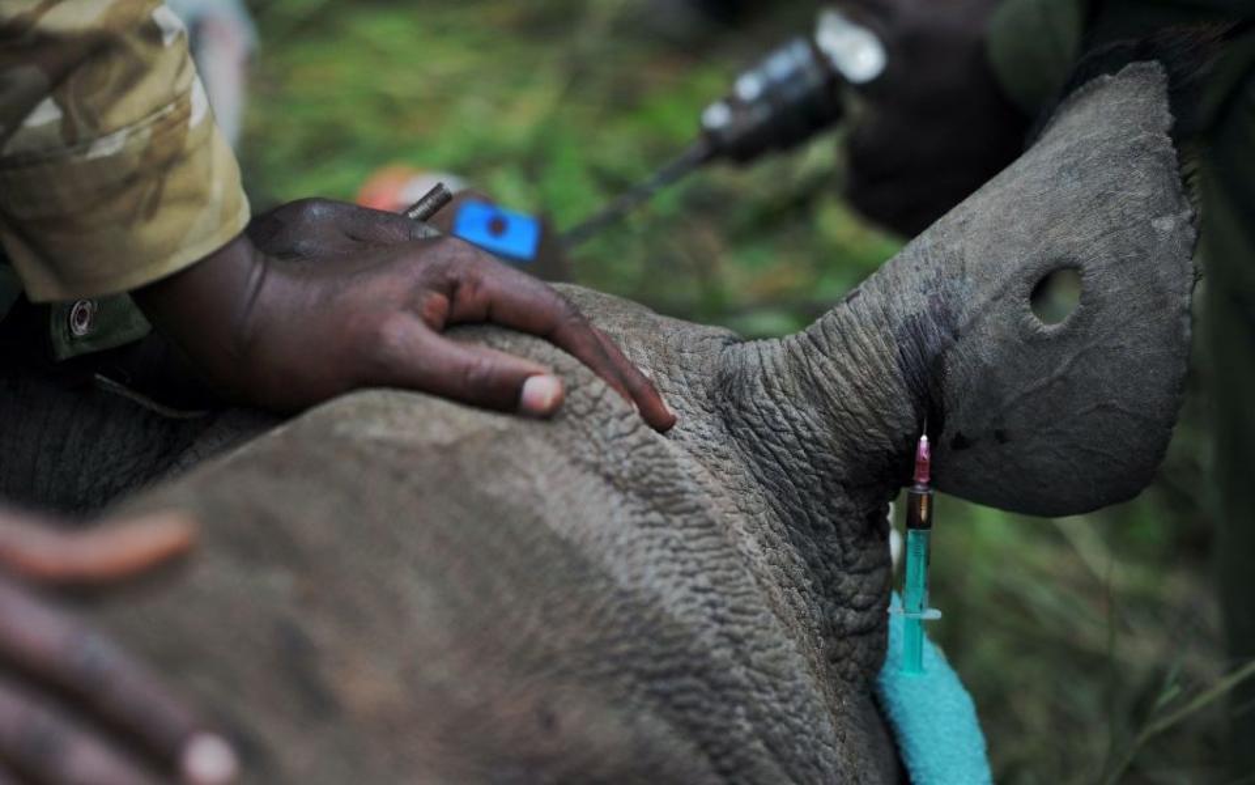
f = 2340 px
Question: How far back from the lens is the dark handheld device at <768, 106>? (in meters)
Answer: 1.44 m

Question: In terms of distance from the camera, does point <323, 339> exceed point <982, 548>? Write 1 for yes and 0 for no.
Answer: 0

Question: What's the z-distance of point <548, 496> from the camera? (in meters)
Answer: 0.86 m

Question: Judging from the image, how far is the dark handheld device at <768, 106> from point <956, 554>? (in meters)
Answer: 0.36 m

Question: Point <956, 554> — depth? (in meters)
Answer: 1.61 m

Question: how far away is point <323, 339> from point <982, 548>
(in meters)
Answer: 0.81 m

